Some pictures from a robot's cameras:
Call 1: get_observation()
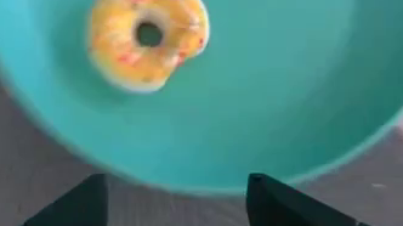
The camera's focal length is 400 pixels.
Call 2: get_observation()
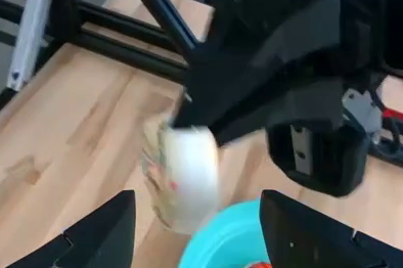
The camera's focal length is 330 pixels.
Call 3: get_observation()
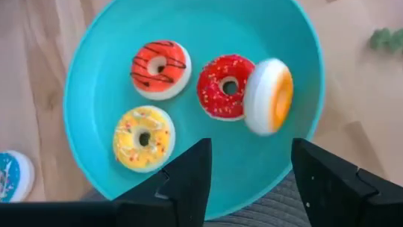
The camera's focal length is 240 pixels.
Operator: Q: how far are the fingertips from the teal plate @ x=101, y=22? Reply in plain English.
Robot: The teal plate @ x=101, y=22 sits 18.0 centimeters from the gripper's fingertips.
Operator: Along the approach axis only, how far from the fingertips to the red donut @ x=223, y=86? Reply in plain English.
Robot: The approach-axis offset between the TCP and the red donut @ x=223, y=86 is 7.9 centimeters.
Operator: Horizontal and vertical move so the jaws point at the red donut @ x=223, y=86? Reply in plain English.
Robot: To line the gripper up with the red donut @ x=223, y=86, it should move 1.8 centimeters left and 0.8 centimeters up.
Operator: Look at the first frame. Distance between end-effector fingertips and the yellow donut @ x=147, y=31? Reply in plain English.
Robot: The yellow donut @ x=147, y=31 is located 7.4 centimeters from the end effector's fingertips.
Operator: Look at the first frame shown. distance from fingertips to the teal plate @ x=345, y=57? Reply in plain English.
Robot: The teal plate @ x=345, y=57 is located 11.1 centimeters from the end effector's fingertips.
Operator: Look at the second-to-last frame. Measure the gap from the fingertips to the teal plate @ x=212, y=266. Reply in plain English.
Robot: Measured at the fingertips, my distance to the teal plate @ x=212, y=266 is 23.6 centimeters.
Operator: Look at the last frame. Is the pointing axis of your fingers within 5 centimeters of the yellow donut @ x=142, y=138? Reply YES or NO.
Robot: NO
